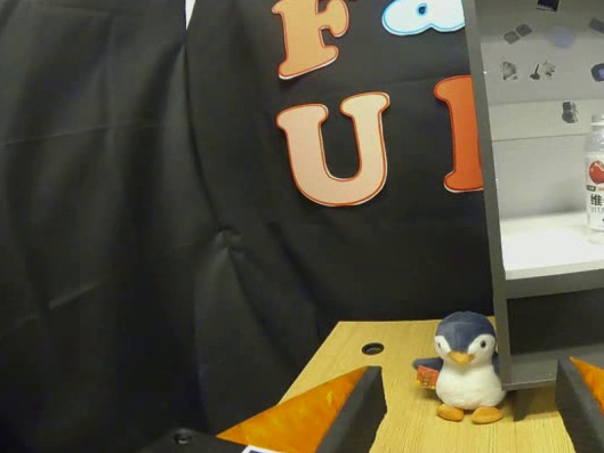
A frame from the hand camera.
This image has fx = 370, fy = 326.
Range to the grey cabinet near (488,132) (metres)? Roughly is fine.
0.35 m
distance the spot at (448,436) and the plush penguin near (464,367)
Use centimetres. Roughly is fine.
16 cm
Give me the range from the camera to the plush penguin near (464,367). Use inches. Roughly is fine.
21 in
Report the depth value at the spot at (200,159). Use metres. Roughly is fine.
1.07 m
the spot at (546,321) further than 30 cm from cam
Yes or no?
Yes
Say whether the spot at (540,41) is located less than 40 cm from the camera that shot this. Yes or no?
No
